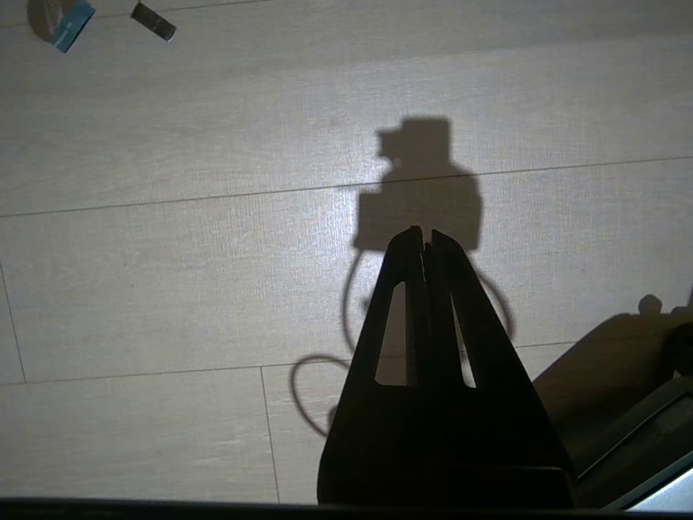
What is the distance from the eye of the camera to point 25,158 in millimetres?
558

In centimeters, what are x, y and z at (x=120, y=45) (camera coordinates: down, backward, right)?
(-23.2, -52.7, -24.1)

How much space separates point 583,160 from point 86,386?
2.111 ft

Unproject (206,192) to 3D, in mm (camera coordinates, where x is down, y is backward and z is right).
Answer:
(-76, -542, -156)

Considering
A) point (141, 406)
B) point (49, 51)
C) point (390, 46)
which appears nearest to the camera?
point (390, 46)

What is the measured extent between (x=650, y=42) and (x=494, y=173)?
211 millimetres

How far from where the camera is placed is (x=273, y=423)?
1.894ft

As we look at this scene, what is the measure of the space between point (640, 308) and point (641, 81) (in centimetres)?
25.0

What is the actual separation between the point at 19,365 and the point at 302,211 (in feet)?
1.32

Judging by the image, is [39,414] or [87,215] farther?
[39,414]

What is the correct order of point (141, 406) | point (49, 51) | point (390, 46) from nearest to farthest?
point (390, 46) < point (49, 51) < point (141, 406)

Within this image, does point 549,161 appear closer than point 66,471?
Yes

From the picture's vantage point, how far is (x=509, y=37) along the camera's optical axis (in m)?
0.48

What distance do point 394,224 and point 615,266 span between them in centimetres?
25.6

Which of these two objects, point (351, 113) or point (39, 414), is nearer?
point (351, 113)

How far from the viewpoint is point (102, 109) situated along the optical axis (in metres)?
0.54

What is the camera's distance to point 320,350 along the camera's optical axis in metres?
0.56

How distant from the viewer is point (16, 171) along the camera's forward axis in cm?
56.1

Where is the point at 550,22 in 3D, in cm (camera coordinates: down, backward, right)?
(-24.9, -47.9, 21.5)

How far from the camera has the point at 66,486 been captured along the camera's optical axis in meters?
0.62

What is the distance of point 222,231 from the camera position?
1.795 feet

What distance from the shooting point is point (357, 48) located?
1.648 ft

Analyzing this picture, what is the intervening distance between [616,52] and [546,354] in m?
0.34
